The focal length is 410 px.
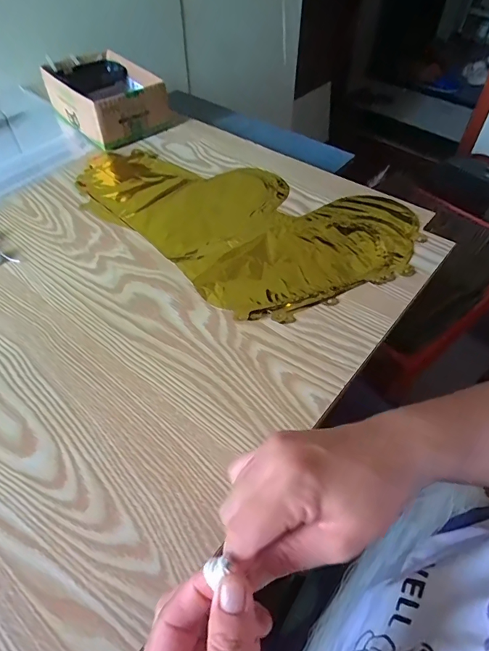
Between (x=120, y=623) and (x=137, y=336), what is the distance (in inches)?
9.14

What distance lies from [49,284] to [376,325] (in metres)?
0.352

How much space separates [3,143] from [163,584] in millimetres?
714

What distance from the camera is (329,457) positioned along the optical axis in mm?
215

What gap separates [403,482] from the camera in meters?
0.218

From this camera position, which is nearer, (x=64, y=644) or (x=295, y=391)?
(x=64, y=644)

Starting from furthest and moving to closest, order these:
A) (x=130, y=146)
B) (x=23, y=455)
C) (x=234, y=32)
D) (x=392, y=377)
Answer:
(x=234, y=32) → (x=392, y=377) → (x=130, y=146) → (x=23, y=455)

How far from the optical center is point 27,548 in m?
0.286

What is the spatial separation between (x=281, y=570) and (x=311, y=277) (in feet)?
0.966

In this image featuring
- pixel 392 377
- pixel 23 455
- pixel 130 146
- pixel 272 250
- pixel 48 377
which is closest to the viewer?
pixel 23 455

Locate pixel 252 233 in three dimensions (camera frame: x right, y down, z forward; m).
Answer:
(0.010, -0.111, 0.492)

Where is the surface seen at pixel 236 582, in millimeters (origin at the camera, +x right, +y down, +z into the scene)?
(-4, 123, 195)

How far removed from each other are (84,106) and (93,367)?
1.449ft

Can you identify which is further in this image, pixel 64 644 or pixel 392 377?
pixel 392 377

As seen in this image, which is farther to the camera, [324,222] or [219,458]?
[324,222]

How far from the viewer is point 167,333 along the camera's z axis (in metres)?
0.406

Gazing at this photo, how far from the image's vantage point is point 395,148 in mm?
2394

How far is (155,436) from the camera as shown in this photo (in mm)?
336

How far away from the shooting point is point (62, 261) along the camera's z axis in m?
0.479

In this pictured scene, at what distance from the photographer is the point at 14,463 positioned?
12.78 inches

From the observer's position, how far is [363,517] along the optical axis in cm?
20.7

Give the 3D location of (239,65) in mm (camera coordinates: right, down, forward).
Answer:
(-14, -672, 1057)

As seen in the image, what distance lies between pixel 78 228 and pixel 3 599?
15.59 inches
